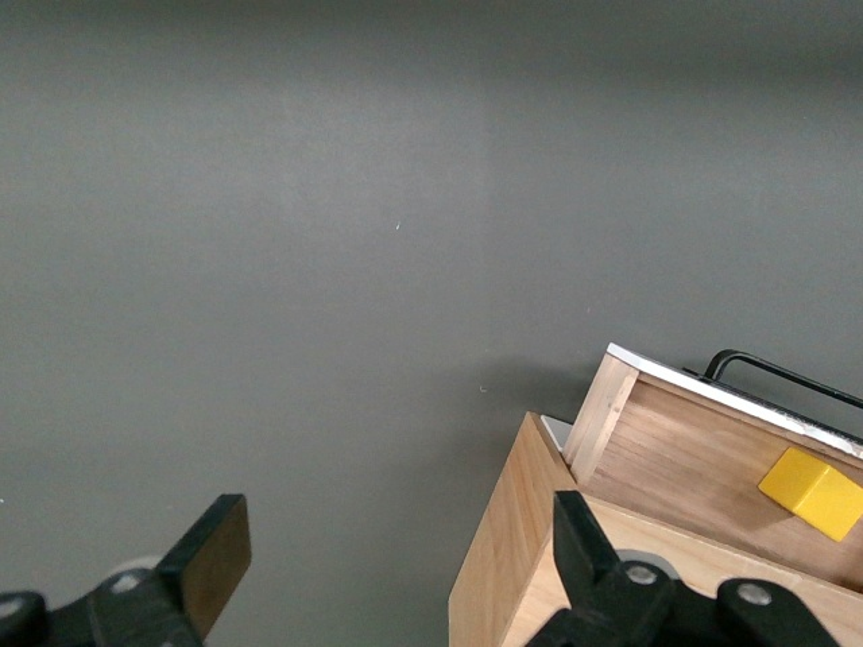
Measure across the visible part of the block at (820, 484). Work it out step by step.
Physical size ≈ 5.0 cm
Opposite edges: (799, 516), (833, 466)
Size in pixels = √((833 - 799)² + (516 - 466)²) = 60 px
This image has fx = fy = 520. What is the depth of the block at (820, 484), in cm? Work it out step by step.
Distance = focal length × physical size / size in pixels = 520 × 5.0 / 60 = 43.3 cm
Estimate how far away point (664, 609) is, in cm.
9.6
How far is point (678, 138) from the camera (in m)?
0.544
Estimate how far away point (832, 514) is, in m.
0.430
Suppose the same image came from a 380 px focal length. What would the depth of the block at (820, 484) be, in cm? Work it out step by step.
Distance = focal length × physical size / size in pixels = 380 × 5.0 / 60 = 31.7 cm
